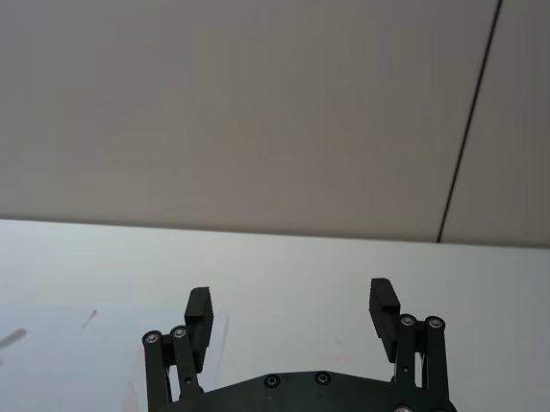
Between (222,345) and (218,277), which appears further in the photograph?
(218,277)

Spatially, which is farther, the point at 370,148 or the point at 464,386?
the point at 370,148

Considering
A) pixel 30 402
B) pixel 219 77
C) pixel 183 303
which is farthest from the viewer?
pixel 219 77

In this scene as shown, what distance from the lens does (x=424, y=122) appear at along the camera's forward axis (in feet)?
1.461

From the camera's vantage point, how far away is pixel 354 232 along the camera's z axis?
0.514 m

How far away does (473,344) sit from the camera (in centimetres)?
33.8

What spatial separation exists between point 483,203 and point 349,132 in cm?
20.6

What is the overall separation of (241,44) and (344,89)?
0.127 metres

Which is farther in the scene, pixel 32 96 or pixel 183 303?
pixel 32 96

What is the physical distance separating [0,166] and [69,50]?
188 mm

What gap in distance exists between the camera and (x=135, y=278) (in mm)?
377

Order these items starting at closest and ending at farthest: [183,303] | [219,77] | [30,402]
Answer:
[30,402], [183,303], [219,77]

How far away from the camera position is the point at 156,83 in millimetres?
436

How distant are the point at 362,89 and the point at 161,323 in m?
0.327

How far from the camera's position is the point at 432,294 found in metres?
0.379

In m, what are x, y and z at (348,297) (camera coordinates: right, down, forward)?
(0.073, 0.090, 0.373)

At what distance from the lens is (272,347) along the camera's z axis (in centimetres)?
32.6

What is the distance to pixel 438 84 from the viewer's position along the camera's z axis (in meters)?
0.426

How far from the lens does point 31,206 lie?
513 millimetres

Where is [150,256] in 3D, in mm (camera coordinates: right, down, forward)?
(-131, 54, 402)

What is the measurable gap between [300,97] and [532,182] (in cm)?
31.8

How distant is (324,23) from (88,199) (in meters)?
0.370

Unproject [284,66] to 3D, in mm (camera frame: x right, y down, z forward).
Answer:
(10, -158, 423)
